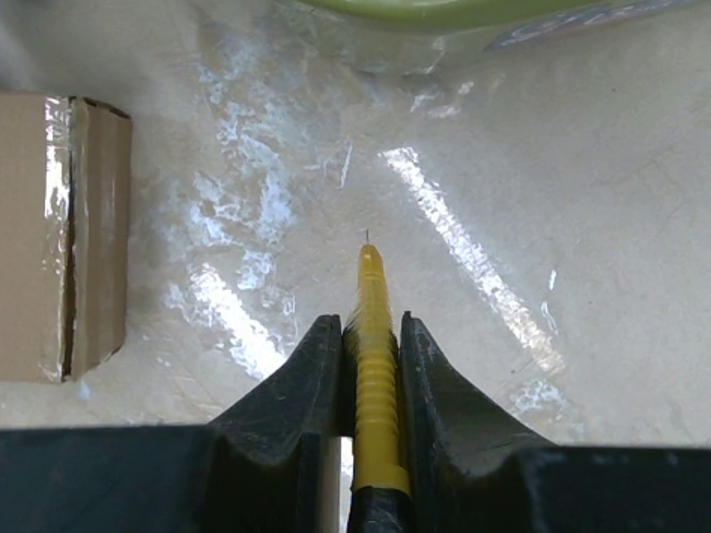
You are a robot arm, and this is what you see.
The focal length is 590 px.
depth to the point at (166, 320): 29.1cm
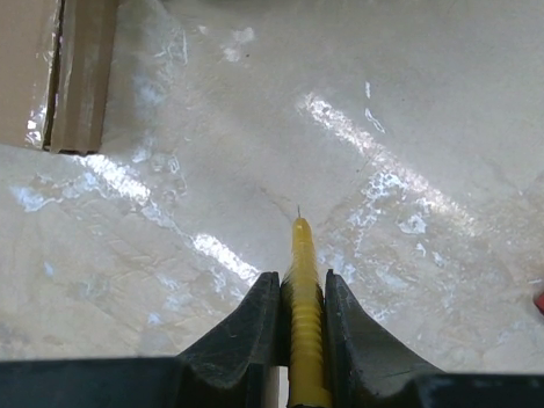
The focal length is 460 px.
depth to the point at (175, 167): 29.4cm
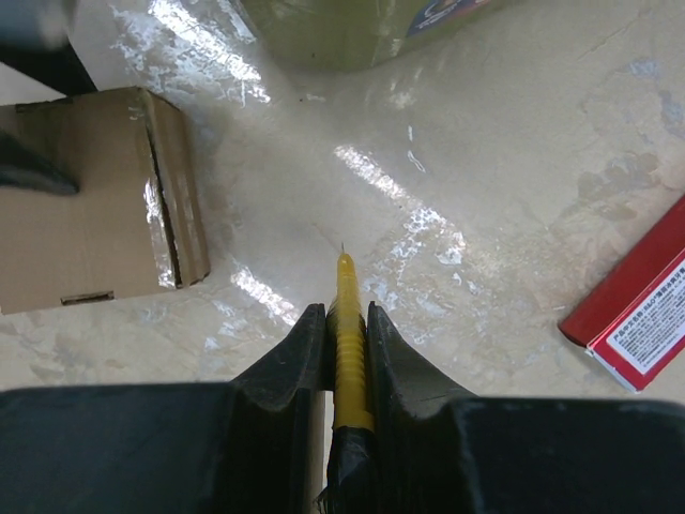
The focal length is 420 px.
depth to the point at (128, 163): 22.4cm
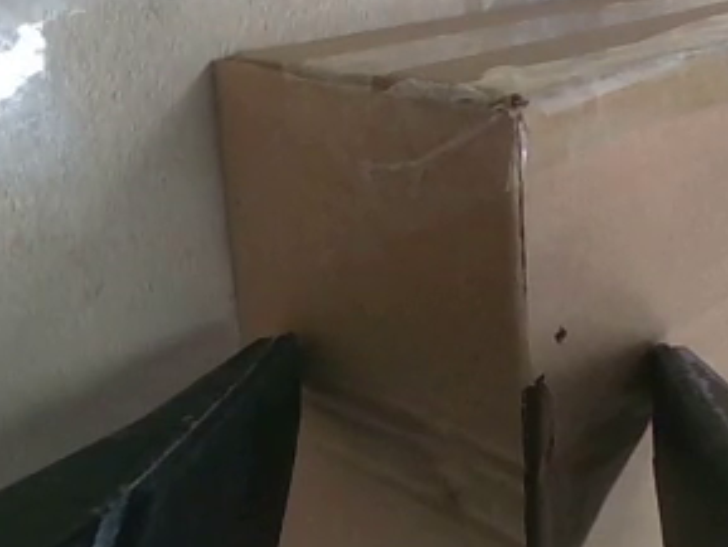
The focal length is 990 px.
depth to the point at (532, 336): 11.9cm
